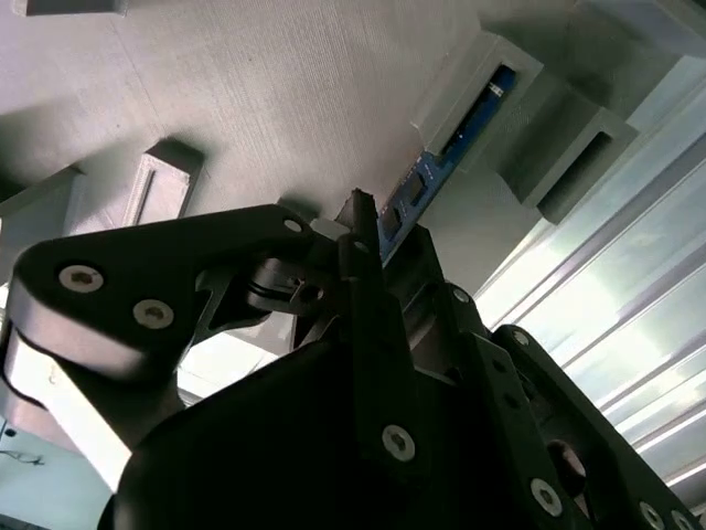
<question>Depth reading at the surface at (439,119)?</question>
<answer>~5.1 in</answer>
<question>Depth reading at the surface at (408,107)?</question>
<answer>~5.7 in</answer>
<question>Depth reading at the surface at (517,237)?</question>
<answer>~6.7 in</answer>
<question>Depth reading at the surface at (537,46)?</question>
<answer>~5.3 in</answer>
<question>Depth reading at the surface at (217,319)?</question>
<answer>~4.0 in</answer>
